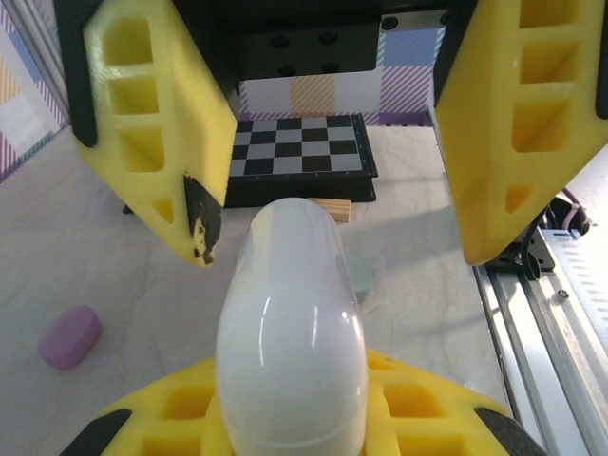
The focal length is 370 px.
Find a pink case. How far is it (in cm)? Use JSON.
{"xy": [69, 336], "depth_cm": 35.1}
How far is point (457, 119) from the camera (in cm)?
10.1
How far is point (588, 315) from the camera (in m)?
0.36
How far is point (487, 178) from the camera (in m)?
0.08
